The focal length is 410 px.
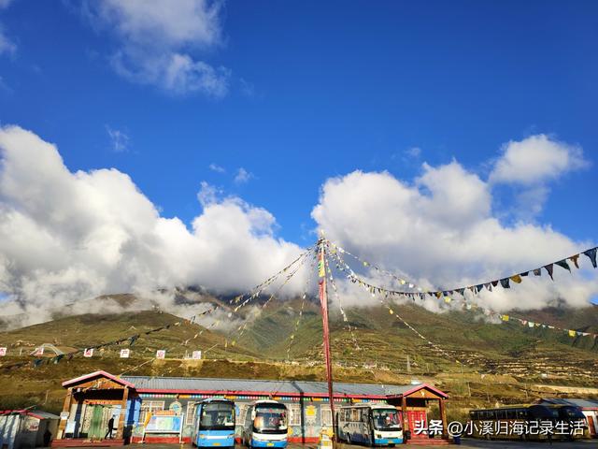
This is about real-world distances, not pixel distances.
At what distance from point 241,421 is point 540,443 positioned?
2617 cm

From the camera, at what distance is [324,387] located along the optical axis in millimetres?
40312

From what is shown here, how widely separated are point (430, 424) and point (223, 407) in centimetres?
2455

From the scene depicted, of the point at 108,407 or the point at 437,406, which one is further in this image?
the point at 437,406

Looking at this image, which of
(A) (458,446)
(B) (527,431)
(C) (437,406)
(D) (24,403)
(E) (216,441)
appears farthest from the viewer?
(C) (437,406)

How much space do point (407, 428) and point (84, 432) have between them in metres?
29.1

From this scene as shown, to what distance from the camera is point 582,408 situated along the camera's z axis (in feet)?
153

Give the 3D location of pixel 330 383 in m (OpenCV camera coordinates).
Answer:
(2.07, 10.53, 26.86)

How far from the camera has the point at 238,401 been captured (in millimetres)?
35969

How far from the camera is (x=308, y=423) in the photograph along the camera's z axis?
36.7m

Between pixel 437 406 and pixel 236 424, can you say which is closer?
pixel 236 424

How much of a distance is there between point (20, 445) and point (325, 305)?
70.6 ft

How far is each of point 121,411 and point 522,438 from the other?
126 feet

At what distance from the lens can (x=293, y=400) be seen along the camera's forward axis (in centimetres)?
3734

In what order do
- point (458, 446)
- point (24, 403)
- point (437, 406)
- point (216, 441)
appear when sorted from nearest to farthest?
point (216, 441) → point (458, 446) → point (24, 403) → point (437, 406)

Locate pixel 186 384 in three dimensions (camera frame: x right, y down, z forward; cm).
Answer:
(-1025, 1459, 3700)

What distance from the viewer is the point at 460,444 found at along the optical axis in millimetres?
35594

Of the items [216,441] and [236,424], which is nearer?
[216,441]

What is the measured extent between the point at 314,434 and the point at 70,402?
67.8 feet

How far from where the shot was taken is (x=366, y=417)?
31.4 m

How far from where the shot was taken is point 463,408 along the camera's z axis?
6831cm

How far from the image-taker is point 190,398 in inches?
1371

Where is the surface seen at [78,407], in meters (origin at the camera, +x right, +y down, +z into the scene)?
(-18.16, 15.07, 33.53)
